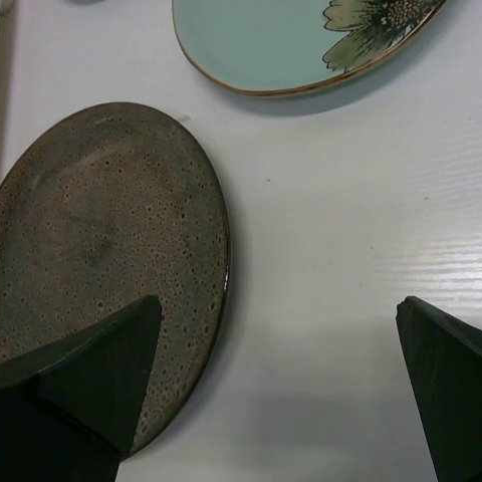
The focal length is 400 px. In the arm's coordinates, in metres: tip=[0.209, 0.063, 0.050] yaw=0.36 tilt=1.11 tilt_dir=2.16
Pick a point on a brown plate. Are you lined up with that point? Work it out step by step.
Brown plate: at (107, 216)
Where the gripper would land, going straight down: (333, 309)
Gap right in the picture ≈ -0.163 m
Gap up in the picture ≈ 0.070 m
Picture right, in the arm's axes = (cos(yaw), sin(yaw)) = (cos(0.36), sin(0.36)) = (0.936, 0.352)
Picture up, in the arm's axes = (-sin(yaw), cos(yaw)) = (-0.352, 0.936)
Move = gap right × picture right + gap up × picture up = -0.163 × (0.936, 0.352) + 0.070 × (-0.352, 0.936) = (-0.177, 0.008) m
New position = tip + move = (0.209, 0.063) + (-0.177, 0.008) = (0.032, 0.071) m
Distance to move = √((-0.177)² + 0.008²) = 0.177 m
Lined up (within 0.02 m)? 0.177 ≥ 0.02, so no
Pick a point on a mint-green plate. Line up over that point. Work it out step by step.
Mint-green plate: at (259, 47)
Where the gripper would land, going straight down: (333, 309)
Gap right in the picture ≈ -0.041 m
Gap up in the picture ≈ 0.167 m
Picture right, in the arm's axes = (cos(yaw), sin(yaw)) = (cos(0.36), sin(0.36)) = (0.936, 0.352)
Picture up, in the arm's axes = (-sin(yaw), cos(yaw)) = (-0.352, 0.936)
Move = gap right × picture right + gap up × picture up = -0.041 × (0.936, 0.352) + 0.167 × (-0.352, 0.936) = (-0.097, 0.142) m
New position = tip + move = (0.209, 0.063) + (-0.097, 0.142) = (0.112, 0.205) m
Distance to move = √((-0.097)² + 0.142²) = 0.172 m
Lined up already (within 0.02 m)? 0.172 ≥ 0.02, so no
